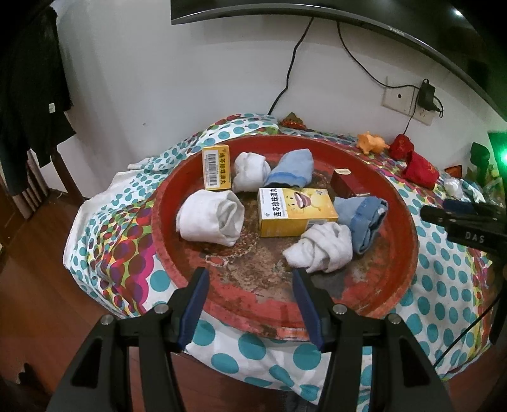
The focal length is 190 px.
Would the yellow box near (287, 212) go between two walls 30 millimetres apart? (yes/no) No.
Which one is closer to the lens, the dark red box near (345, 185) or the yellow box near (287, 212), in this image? That would be the yellow box.
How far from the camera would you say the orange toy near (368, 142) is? The orange toy near (368, 142) sits about 35.5 centimetres away.
